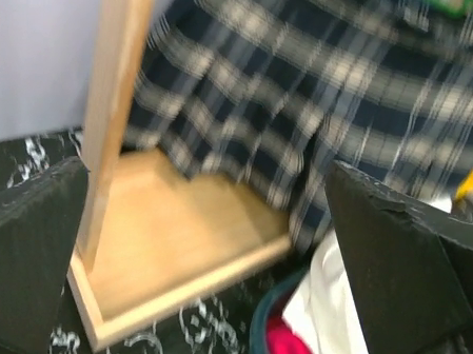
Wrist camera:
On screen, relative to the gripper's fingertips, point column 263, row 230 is lower.
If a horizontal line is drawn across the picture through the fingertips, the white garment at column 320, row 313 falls below it.
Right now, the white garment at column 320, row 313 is 16.8 inches from the gripper tips.
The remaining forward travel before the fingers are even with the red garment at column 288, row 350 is 0.8 inches.
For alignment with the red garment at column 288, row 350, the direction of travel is right.
